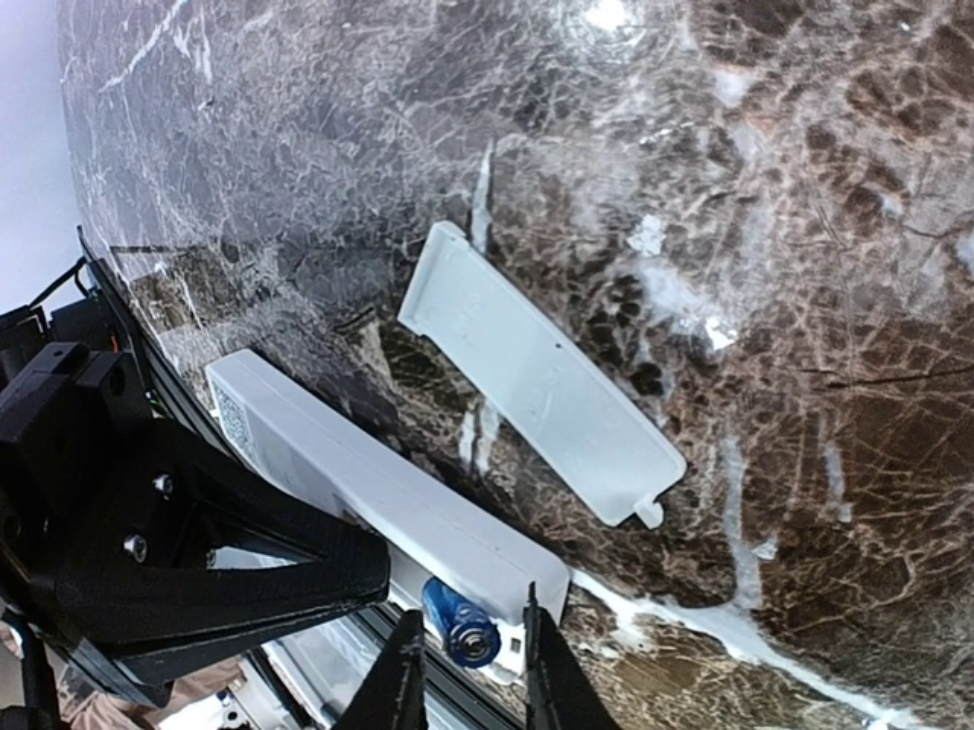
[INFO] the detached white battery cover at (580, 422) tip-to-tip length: 6.2 cm
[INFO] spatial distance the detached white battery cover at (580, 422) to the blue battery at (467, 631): 4.5 cm
